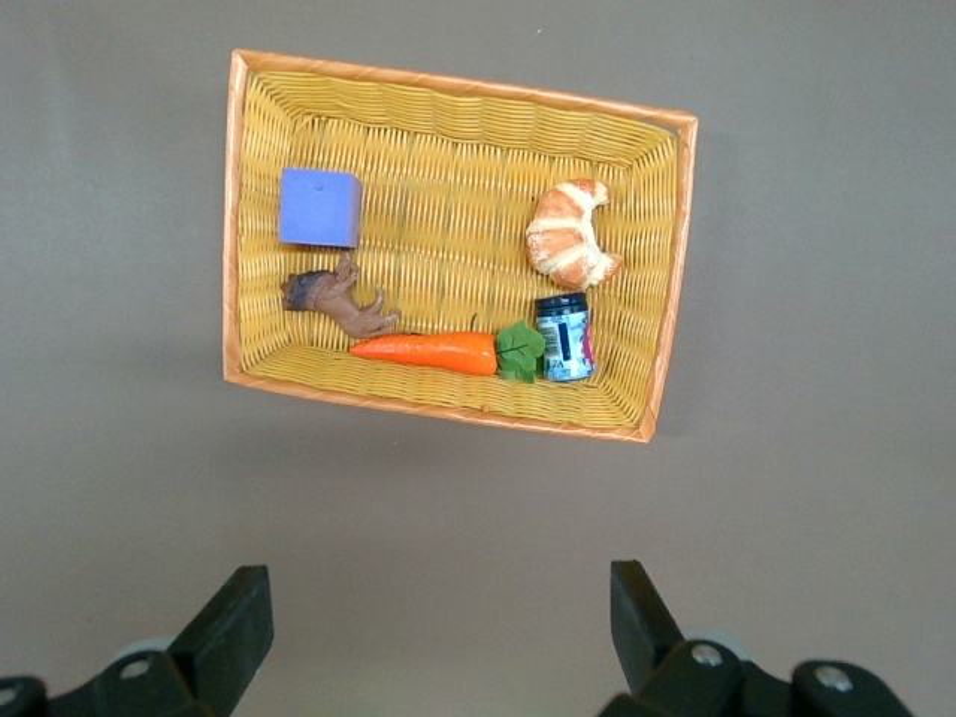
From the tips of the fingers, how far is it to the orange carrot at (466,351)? The distance separating the orange carrot at (466,351) from the fingertips is 381 mm.
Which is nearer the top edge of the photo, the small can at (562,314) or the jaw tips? The small can at (562,314) is closer to the top edge than the jaw tips.
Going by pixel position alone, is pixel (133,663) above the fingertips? No.
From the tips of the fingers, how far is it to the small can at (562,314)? The distance separating the small can at (562,314) from the fingertips is 381 mm.
